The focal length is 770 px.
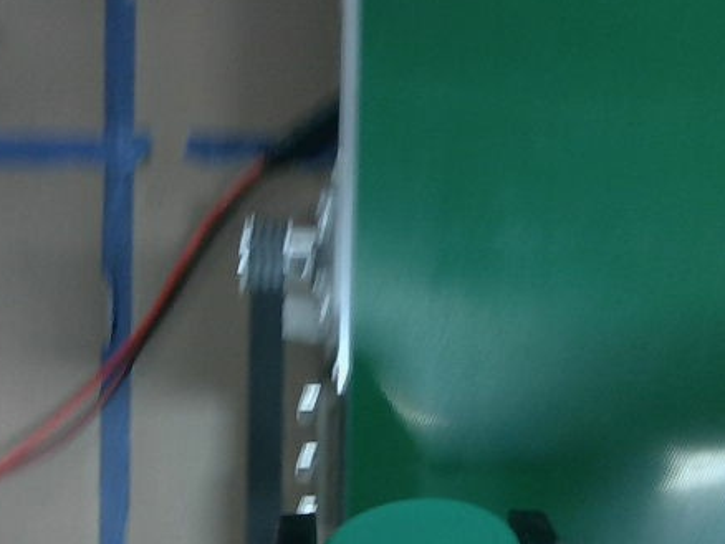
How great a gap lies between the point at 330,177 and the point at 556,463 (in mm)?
120

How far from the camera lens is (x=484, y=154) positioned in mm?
196

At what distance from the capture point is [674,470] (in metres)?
0.20

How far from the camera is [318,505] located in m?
0.20

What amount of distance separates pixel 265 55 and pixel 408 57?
0.280 feet

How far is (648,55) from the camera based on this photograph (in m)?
0.20

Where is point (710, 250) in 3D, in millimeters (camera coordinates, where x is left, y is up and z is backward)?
(-92, 6, -204)

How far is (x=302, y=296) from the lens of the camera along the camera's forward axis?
0.719 ft

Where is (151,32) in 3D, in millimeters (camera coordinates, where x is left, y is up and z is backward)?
(71, 80, -258)

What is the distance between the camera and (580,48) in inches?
7.81

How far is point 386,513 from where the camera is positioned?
0.14 m

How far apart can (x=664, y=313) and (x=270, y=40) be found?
15.5 cm

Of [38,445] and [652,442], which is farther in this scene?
[38,445]

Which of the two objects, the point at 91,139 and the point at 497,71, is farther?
the point at 91,139

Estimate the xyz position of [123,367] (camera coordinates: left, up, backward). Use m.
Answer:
(0.081, -0.033, -0.258)

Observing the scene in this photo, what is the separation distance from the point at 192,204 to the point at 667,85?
0.496 feet

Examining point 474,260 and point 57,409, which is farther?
point 57,409

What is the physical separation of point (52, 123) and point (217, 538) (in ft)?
0.50

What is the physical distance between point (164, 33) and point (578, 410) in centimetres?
17.9

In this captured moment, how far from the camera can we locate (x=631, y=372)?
0.662ft

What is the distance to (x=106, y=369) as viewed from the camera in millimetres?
257
